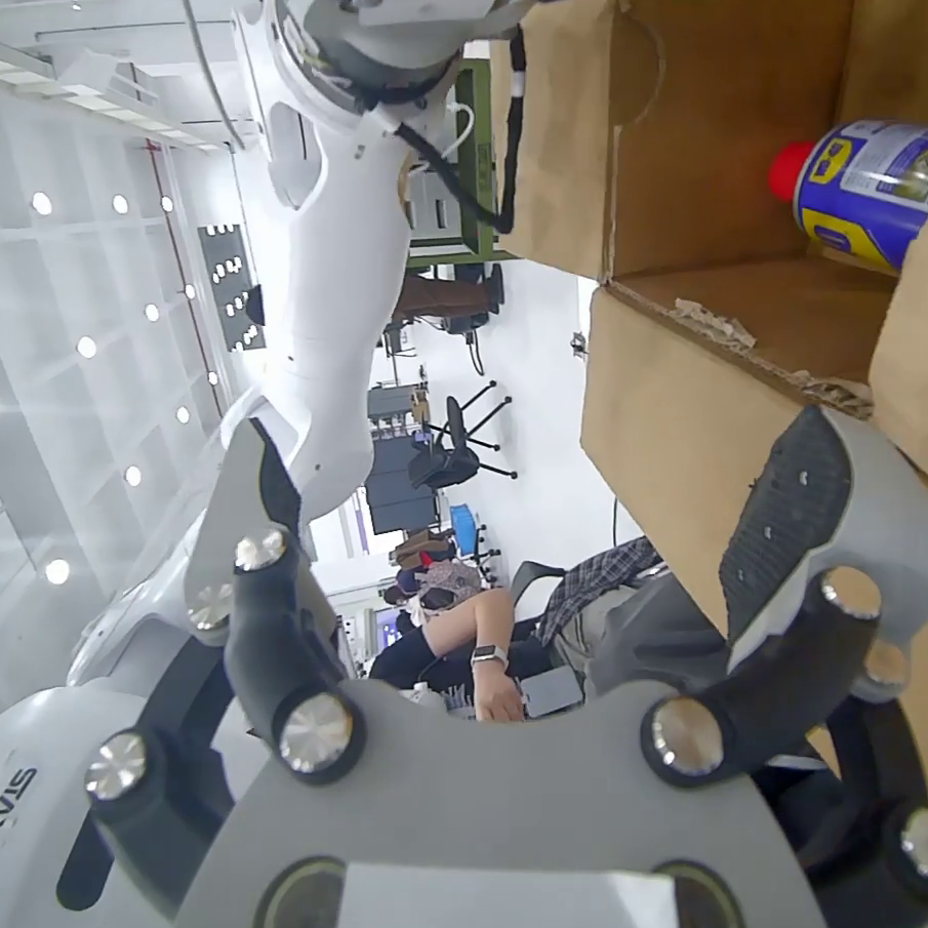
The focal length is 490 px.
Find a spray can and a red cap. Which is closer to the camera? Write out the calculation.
Spray can: at (862, 189), depth ≈ 21.8 cm
Red cap: at (784, 169), depth ≈ 27.4 cm
Depths: 21.8 < 27.4
Answer: spray can
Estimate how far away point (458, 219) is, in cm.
186.8
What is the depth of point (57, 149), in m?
4.225
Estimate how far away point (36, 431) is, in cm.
380.6
